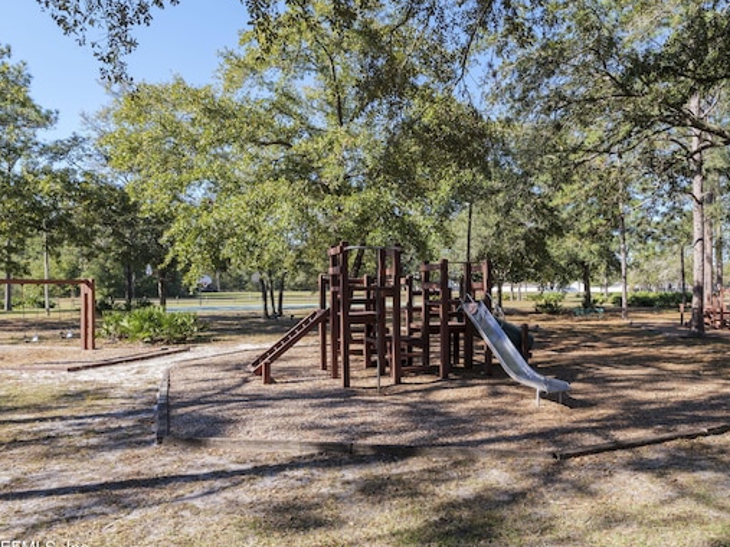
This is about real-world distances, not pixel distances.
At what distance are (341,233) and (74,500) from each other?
11591mm

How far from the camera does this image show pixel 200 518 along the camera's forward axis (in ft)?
13.4

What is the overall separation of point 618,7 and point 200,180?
12365 mm

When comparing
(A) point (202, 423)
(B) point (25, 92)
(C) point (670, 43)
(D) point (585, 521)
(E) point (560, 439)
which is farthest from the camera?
(B) point (25, 92)

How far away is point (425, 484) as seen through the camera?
185 inches

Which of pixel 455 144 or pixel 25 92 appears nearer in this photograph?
pixel 455 144

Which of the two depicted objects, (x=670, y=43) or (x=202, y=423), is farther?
(x=670, y=43)

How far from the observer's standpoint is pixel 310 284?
6850 cm

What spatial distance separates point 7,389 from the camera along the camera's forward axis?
960 cm

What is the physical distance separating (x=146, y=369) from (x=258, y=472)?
7616 mm

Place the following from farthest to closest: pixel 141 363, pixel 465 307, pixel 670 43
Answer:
pixel 141 363, pixel 465 307, pixel 670 43

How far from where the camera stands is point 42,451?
5.96 m

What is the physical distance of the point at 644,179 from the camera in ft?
40.3

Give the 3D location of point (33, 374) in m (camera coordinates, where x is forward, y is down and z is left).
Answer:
(11.14, 1.92, 6.27)

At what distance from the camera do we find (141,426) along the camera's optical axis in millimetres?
6955

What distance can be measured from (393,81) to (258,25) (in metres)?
2.09

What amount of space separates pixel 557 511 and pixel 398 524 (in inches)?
45.6

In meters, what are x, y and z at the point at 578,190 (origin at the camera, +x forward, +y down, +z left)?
(14.58, -2.15, -5.54)

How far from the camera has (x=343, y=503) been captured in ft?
14.2

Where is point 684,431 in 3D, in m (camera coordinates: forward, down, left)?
(5.91, 1.67, -3.38)

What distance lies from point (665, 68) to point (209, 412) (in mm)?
7963

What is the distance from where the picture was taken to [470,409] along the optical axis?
7.34 m

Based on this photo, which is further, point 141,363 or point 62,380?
point 141,363
